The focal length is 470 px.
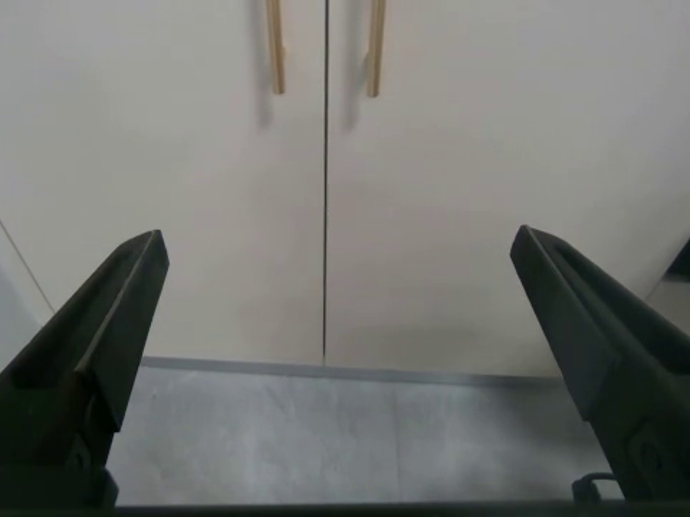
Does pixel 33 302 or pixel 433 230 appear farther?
pixel 33 302

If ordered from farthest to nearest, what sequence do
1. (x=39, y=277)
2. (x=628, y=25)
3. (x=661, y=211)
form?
(x=39, y=277)
(x=661, y=211)
(x=628, y=25)

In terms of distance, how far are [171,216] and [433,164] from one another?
26.5 centimetres

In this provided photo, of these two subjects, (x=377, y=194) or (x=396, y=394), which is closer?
(x=377, y=194)

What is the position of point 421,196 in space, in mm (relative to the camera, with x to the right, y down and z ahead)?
(67, -56, 429)

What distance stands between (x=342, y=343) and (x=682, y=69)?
43.5 cm

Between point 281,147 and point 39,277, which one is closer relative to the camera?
point 281,147

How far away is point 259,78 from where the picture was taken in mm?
361

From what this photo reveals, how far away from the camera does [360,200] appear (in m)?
0.435

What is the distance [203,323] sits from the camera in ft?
1.987

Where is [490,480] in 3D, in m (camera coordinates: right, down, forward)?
(0.201, 0.308, 0.665)

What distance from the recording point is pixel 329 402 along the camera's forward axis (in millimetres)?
717

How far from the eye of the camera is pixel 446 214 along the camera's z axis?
17.39 inches

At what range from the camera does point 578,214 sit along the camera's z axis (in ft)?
1.452

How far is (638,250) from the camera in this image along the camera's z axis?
469 millimetres

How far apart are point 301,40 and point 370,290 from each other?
27.6cm

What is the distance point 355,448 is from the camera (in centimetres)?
68.0

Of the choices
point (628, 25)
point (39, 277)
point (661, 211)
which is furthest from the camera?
point (39, 277)

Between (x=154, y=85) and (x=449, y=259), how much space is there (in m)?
0.312

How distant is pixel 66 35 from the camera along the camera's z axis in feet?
1.121

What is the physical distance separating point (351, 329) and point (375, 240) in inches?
6.43

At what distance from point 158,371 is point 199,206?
1.337ft

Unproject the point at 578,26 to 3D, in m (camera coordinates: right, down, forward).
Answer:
(0.160, -0.160, 0.339)
